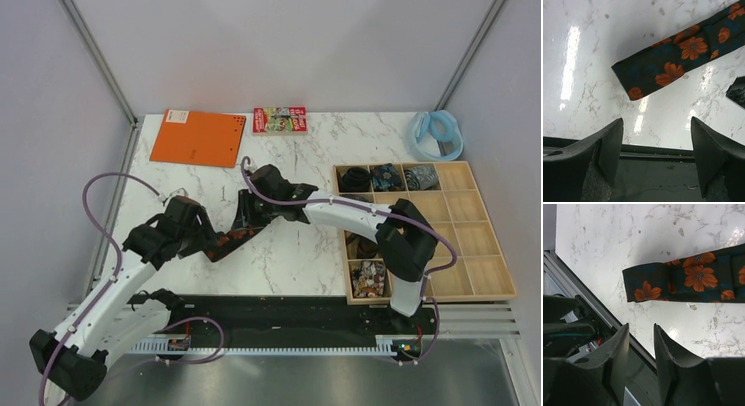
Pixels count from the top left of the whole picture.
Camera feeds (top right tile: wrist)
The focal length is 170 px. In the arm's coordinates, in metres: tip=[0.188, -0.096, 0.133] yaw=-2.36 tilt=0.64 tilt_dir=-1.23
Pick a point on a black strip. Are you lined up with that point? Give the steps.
Black strip: pixel (656, 62)
Where the gripper would land if lowered straight down: (640, 99)
Offset right in the picture ~ 0.019 m
Offset up in the picture ~ 0.047 m
Picture right, in the arm's axes = (cos(yaw), sin(yaw)) = (cos(-2.36), sin(-2.36)) = (-0.710, -0.704)
Picture up, in the arm's axes = (-sin(yaw), cos(yaw)) = (0.704, -0.710)
Move = offset right * picture right + offset up * picture up = 0.019 * (-0.710, -0.704) + 0.047 * (0.704, -0.710) = (0.020, -0.047) m
New position = tip + move = (0.188, -0.096) + (0.020, -0.047) = (0.208, -0.143) m
Distance to move = sqrt(0.020**2 + (-0.047)**2) = 0.051 m
Lined up (within 0.02 m)? 0.051 >= 0.02, so no
